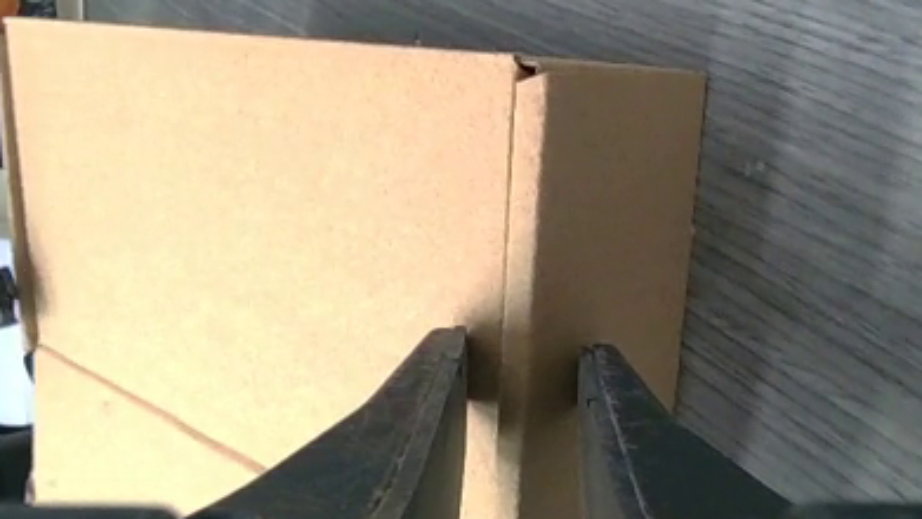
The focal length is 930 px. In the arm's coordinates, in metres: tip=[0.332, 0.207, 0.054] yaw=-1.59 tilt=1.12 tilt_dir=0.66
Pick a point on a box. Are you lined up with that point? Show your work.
Box: pixel (255, 218)
Spot straight below the gripper: (673, 329)
Gap right in the picture ≈ -0.057 m
Gap up in the picture ≈ 0.019 m
Picture right, in the arm's axes = (cos(yaw), sin(yaw)) = (cos(-1.59), sin(-1.59)) = (-0.019, -1.000)
Picture up, in the arm's axes = (-sin(yaw), cos(yaw)) = (1.000, -0.019)
Move = gap right × picture right + gap up × picture up = -0.057 × (-0.019, -1.000) + 0.019 × (1.000, -0.019) = (0.020, 0.057) m
Goal = tip + move = (0.332, 0.207) + (0.020, 0.057) = (0.352, 0.264) m
Length of the move = √(0.020² + 0.057²) = 0.060 m
Lined up (within 0.02 m)? 0.060 ≥ 0.02, so no
